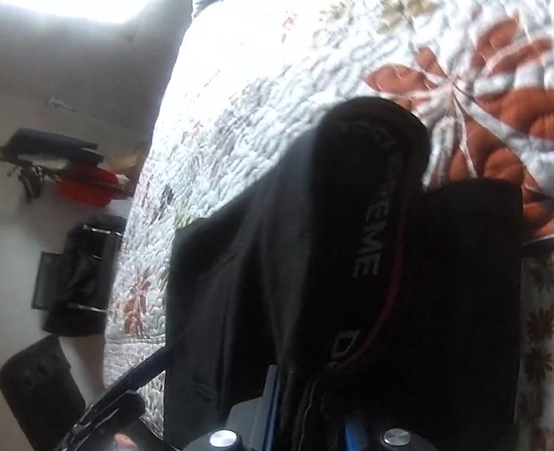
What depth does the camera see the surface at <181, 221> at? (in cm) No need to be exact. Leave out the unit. 51
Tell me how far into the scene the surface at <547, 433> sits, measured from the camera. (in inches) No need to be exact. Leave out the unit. 3
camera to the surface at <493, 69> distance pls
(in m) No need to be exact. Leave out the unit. 0.13
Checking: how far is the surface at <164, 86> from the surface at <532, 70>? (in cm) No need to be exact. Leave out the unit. 277
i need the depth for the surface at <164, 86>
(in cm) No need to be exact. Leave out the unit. 246
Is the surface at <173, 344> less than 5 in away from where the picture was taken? no
